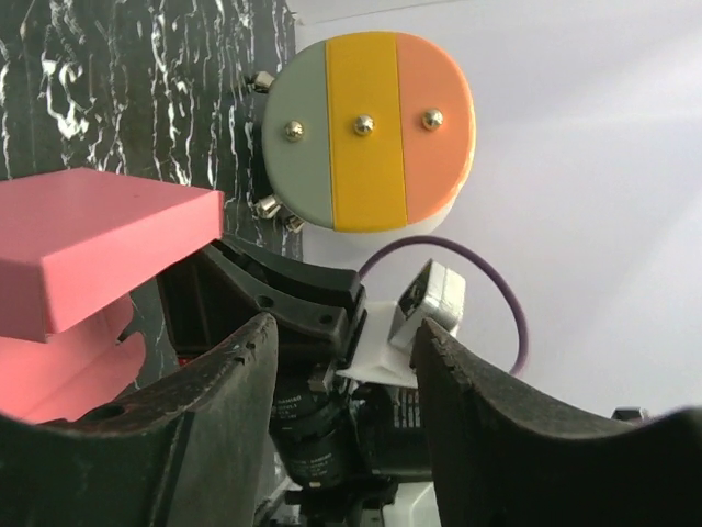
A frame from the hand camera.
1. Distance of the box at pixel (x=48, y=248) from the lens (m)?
0.135m
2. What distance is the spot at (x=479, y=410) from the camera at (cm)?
7.8cm
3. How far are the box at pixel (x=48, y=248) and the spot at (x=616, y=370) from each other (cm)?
78.7cm
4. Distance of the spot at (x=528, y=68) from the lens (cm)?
78.1cm
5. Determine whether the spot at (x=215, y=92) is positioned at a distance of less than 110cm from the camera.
Yes
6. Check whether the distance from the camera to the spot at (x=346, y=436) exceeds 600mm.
No
